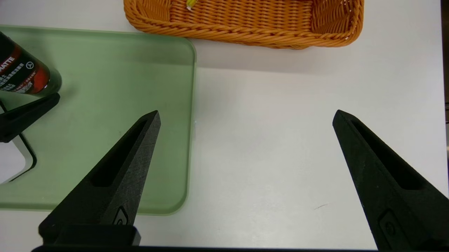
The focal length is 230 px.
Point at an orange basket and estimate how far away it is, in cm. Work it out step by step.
Location: (245, 33)
Endpoints: (131, 24), (363, 24)
Apparent size = 363 - 131 = 232 px
Actual size ≈ 29.1 cm
Depth = focal length × actual size / apparent size = 230 × 29.1 / 232 = 28.8 cm
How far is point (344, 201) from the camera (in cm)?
34.5
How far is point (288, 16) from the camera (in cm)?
36.9
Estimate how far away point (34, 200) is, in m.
0.324
